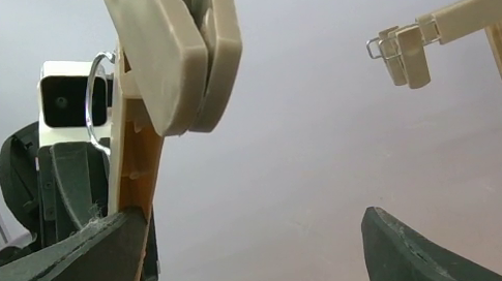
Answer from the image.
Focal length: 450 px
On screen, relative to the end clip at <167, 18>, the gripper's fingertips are lower.
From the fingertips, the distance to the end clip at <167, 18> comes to 79 millimeters.
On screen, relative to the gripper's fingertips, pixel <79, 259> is lower.
